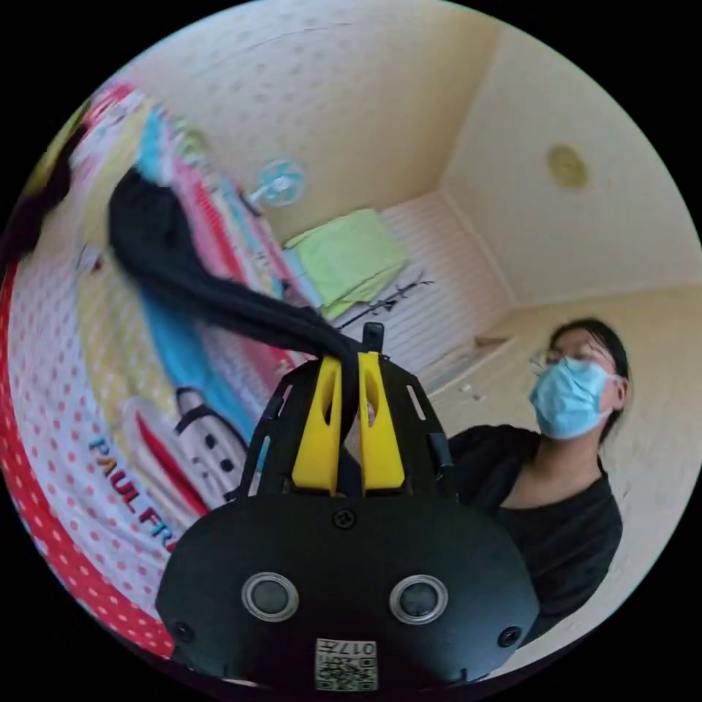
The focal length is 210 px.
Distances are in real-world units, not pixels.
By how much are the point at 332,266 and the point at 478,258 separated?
6.946ft

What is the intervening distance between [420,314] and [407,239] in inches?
39.91

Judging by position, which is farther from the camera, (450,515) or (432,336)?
(432,336)

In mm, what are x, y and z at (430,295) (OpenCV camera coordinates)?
(973, -808, 2474)

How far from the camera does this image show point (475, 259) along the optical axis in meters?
2.485

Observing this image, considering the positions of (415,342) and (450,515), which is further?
(415,342)

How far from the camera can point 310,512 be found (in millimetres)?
47

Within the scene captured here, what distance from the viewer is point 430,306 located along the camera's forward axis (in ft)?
8.162

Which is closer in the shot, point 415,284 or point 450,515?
point 450,515

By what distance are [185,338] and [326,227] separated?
2403 mm

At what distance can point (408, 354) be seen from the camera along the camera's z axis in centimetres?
253.2

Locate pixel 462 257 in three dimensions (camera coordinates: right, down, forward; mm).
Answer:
(1516, -1427, 2465)

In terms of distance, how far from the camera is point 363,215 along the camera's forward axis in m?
2.199

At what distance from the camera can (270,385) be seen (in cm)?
48.0

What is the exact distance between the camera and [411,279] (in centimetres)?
243.8

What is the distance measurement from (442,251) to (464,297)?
68.4 cm

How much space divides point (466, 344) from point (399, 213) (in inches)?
78.44

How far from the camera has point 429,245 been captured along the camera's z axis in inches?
95.33

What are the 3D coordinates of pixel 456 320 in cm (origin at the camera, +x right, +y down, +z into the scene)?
(135.6, -50.9, 252.4)

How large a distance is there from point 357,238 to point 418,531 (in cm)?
260.8

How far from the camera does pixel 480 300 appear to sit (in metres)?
2.530
